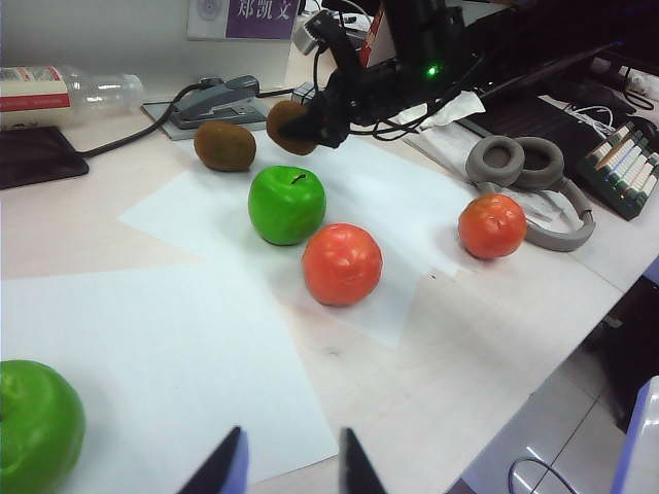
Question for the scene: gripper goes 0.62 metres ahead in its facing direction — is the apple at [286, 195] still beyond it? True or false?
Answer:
false
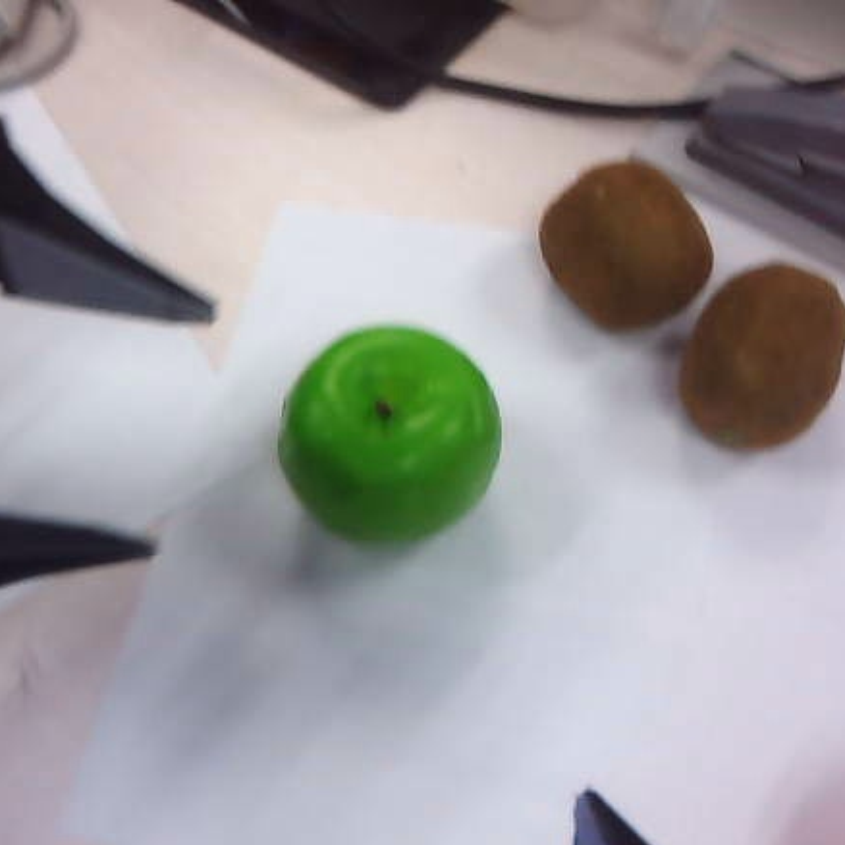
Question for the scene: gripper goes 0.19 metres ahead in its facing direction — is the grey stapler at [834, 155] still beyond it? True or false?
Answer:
true
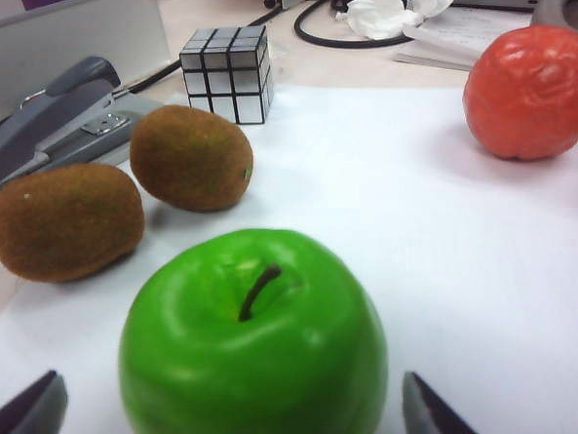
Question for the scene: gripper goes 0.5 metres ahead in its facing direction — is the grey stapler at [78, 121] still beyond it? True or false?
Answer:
false
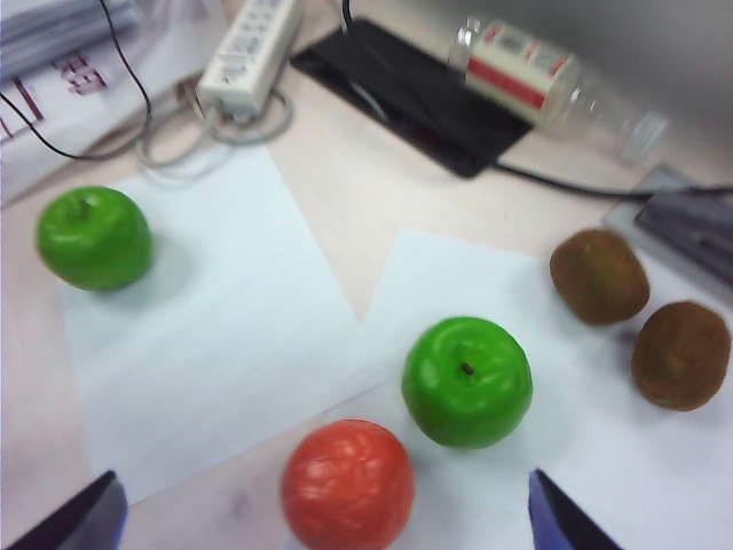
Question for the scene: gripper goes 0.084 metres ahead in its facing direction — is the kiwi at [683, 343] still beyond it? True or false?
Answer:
true
